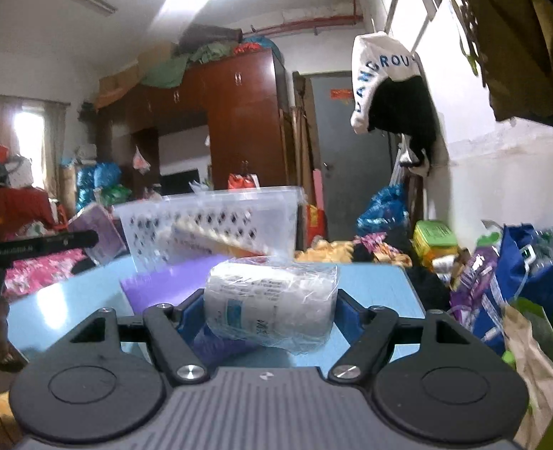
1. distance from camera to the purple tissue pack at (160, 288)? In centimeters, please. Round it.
19
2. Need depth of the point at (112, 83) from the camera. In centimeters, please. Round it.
282
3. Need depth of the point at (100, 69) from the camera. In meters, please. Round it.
3.00
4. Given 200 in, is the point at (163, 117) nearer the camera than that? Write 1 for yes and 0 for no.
1
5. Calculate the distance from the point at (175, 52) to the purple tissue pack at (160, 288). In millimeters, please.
3470
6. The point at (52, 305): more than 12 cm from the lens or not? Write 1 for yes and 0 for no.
1
